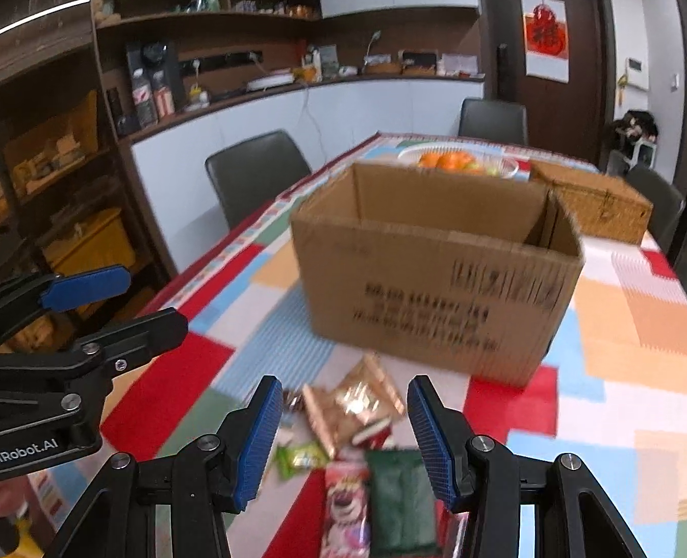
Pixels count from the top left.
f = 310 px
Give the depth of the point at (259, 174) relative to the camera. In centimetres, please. 94.4
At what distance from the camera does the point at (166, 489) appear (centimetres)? 5.7
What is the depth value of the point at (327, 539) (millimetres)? 167
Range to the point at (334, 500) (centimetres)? 19.2
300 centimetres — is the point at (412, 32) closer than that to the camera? yes
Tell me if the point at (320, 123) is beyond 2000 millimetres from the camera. no
